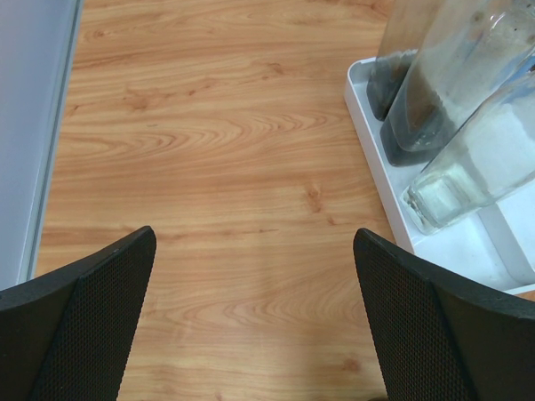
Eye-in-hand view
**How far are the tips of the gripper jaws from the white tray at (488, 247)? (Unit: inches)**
12.1

